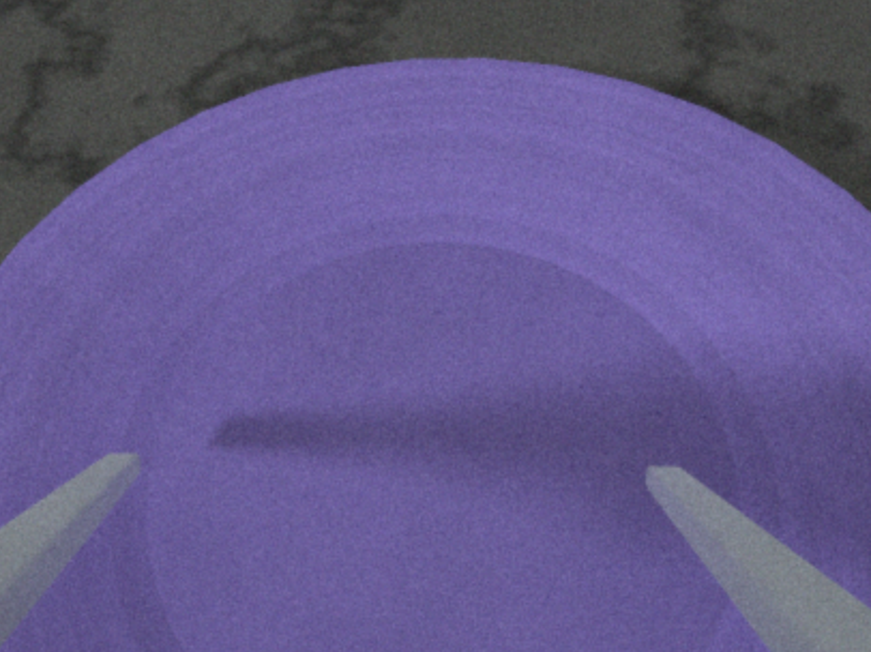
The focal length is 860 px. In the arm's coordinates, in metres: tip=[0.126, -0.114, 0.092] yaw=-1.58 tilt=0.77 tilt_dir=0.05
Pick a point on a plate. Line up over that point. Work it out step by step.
Plate: pixel (453, 485)
Where the gripper would land if it went straight down: (394, 496)
Gap right in the picture ≈ 0.011 m
Gap up in the picture ≈ 0.002 m
Picture right, in the arm's axes = (cos(yaw), sin(yaw)) = (cos(-1.58), sin(-1.58)) = (-0.009, -1.000)
Picture up, in the arm's axes = (-sin(yaw), cos(yaw)) = (1.000, -0.009)
Move = gap right · picture right + gap up · picture up = 0.011 · (-0.009, -1.000) + 0.002 · (1.000, -0.009) = (0.002, -0.011) m
Goal = tip + move = (0.126, -0.114) + (0.002, -0.011) = (0.128, -0.125) m
Length of the move = √(0.002² + (-0.011)²) = 0.011 m
Already lined up (within 0.02 m)? 0.011 < 0.02, so yes
